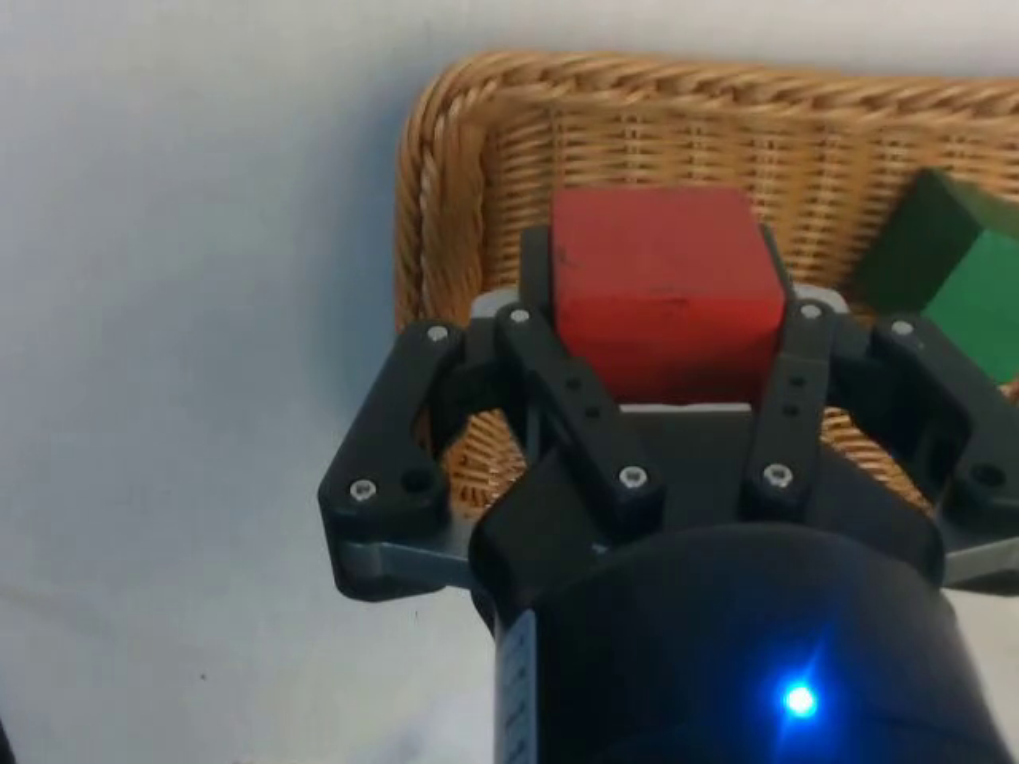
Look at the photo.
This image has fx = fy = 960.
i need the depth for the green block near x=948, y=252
326 millimeters
